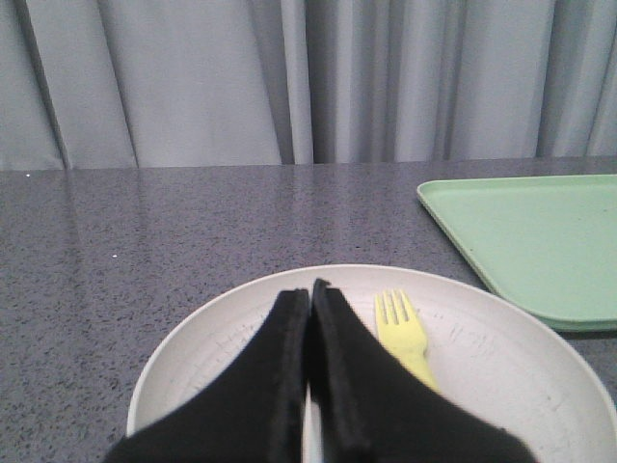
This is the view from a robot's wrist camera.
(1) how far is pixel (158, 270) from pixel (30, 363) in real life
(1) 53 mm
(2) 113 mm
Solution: (2)
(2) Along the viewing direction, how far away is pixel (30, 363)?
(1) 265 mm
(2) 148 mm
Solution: (1)
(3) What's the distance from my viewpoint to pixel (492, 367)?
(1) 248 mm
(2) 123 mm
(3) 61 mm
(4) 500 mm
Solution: (1)
